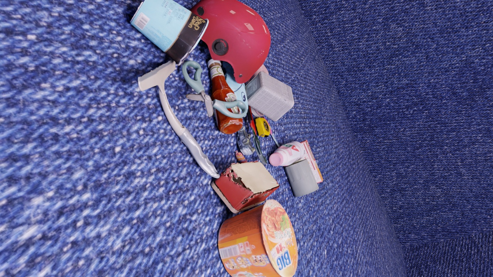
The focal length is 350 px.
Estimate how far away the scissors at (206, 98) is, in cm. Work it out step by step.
Edge pixels: (183, 64), (245, 116)
True size across the view ≈ 17.9 cm
Size in the image = sqrt((245 - 183)^2 + (116 - 64)^2) = 81 px
Distance = focal length * true size / size in the image = 350 * 17.9 / 81 = 77.3 cm
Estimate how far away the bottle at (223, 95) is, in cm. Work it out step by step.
Edge pixels: (215, 60), (232, 133)
True size across the view ≈ 18.5 cm
Size in the image = sqrt((232 - 215)^2 + (133 - 60)^2) = 75 px
Distance = focal length * true size / size in the image = 350 * 18.5 / 75 = 86.3 cm
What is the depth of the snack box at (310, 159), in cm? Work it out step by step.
Edge pixels: (302, 141), (319, 183)
True size across the view ≈ 15.7 cm
Size in the image = sqrt((319 - 302)^2 + (183 - 141)^2) = 45 px
Distance = focal length * true size / size in the image = 350 * 15.7 / 45 = 122.1 cm
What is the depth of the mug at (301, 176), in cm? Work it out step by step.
Edge pixels: (294, 163), (307, 194)
True size across the view ≈ 11.2 cm
Size in the image = sqrt((307 - 294)^2 + (194 - 163)^2) = 34 px
Distance = focal length * true size / size in the image = 350 * 11.2 / 34 = 115.3 cm
